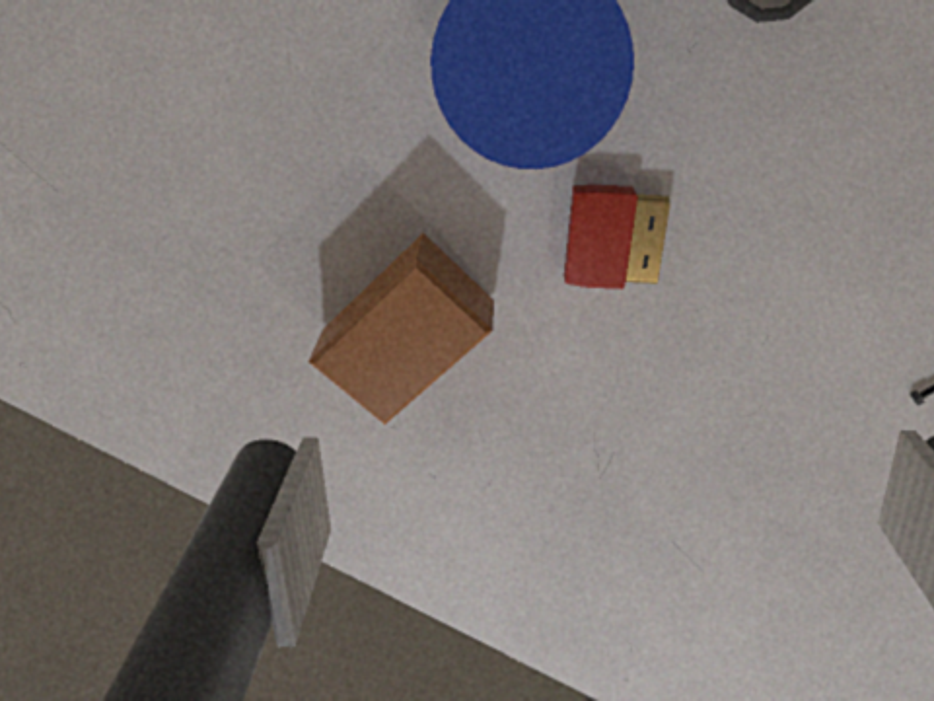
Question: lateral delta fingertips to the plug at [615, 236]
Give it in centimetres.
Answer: right: 2.0

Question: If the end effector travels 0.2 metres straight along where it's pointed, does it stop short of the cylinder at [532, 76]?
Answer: No.

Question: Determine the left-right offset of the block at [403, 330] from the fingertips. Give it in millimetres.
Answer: left: 41

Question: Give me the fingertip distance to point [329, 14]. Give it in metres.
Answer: 0.171

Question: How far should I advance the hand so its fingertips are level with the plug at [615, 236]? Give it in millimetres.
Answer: 150

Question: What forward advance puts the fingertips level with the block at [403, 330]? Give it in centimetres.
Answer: 13.3

